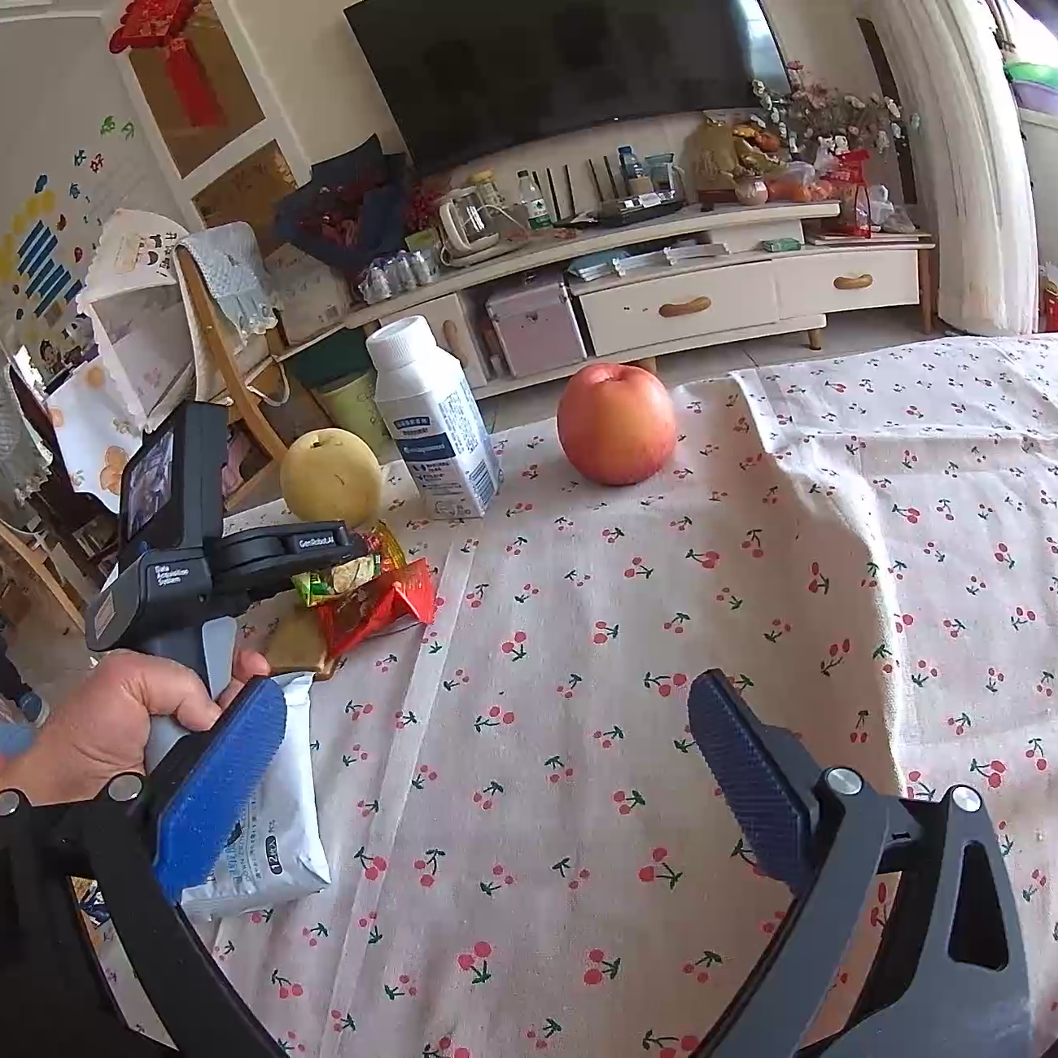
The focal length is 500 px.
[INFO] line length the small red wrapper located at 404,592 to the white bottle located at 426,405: 11.0 cm
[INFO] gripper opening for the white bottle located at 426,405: 5.6 cm
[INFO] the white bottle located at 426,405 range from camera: 28.7 cm
